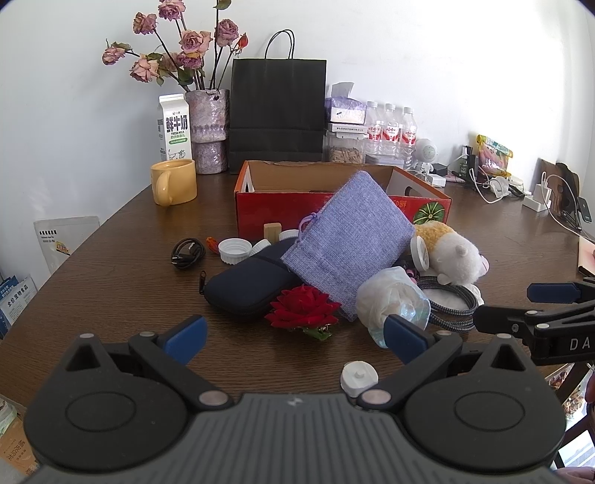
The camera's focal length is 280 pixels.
proximity winner the dark pouch near (242, 291) vs the red box ... The dark pouch
the red fabric rose near (302, 306) estimated length ... 5 cm
the small white cap near (358, 375) depth value ... 18 cm
closer one (the red fabric rose near (302, 306), the purple woven bag) ... The red fabric rose
